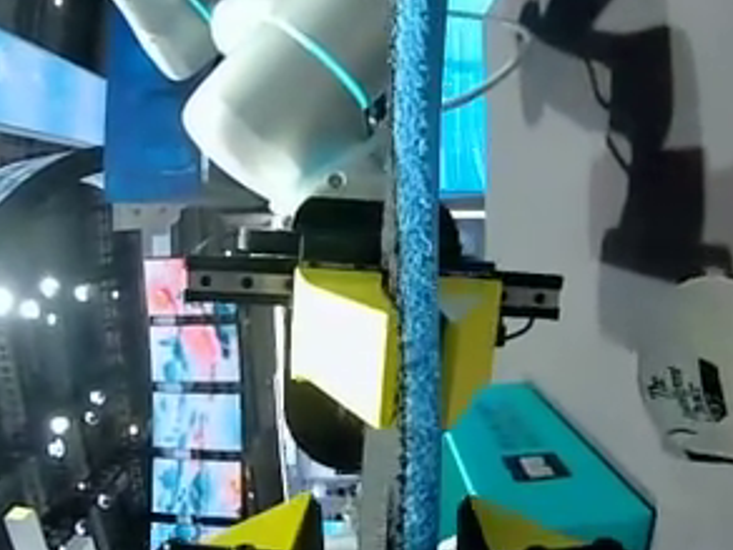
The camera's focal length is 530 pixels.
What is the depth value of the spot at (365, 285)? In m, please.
0.11 m
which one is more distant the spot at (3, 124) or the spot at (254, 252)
The spot at (3, 124)
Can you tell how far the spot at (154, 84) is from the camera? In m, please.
2.15 m
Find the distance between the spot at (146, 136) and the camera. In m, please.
2.18 m
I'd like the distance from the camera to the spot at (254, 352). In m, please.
6.18 m
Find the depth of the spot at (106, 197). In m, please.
2.19 m
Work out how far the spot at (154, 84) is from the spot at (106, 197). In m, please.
0.54 m
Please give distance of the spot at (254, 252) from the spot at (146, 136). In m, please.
2.28 m
